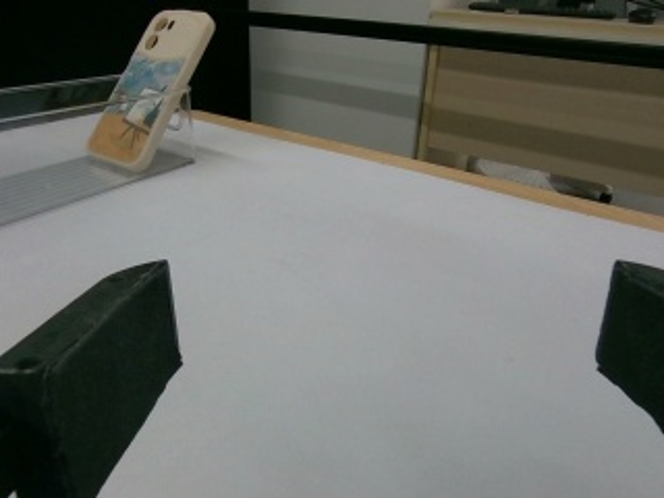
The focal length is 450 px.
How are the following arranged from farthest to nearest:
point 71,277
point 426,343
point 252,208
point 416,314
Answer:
point 252,208 → point 71,277 → point 416,314 → point 426,343

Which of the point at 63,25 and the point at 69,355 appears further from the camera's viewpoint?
the point at 63,25

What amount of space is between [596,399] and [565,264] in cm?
12.6

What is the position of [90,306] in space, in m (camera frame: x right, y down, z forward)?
(-0.038, 0.009, 0.072)

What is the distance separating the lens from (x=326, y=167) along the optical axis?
0.466 meters

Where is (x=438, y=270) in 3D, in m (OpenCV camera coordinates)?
(0.071, 0.014, 0.296)

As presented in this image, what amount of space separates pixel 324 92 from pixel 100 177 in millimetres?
1356

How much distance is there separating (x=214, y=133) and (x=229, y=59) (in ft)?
3.672

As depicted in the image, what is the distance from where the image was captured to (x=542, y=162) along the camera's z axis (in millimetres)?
1389

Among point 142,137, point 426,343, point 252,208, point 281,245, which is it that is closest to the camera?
point 426,343

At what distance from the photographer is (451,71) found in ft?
4.615

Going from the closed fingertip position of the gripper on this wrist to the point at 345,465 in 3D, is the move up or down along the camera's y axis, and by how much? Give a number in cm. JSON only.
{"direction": "down", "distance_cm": 7.7}

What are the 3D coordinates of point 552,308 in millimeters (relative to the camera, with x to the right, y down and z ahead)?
(132, 35, 264)

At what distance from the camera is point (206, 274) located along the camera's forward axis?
286 millimetres

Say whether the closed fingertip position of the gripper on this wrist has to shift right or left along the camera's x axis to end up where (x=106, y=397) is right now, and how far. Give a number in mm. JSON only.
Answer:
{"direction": "left", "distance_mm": 46}

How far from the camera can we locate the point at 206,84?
1.561m

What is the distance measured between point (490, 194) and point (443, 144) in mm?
1182

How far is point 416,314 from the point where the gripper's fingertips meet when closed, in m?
0.152

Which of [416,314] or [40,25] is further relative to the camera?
[40,25]

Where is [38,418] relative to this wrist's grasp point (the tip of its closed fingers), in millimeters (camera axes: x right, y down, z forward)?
(-49, 15, -55)

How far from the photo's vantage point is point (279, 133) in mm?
598

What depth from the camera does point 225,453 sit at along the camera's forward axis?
177 mm

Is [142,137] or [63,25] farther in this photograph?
[63,25]

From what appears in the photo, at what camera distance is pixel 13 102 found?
0.387 metres

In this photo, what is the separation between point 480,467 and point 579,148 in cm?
137.8

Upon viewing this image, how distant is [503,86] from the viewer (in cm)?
134.4

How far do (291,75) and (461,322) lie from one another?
1.623 metres
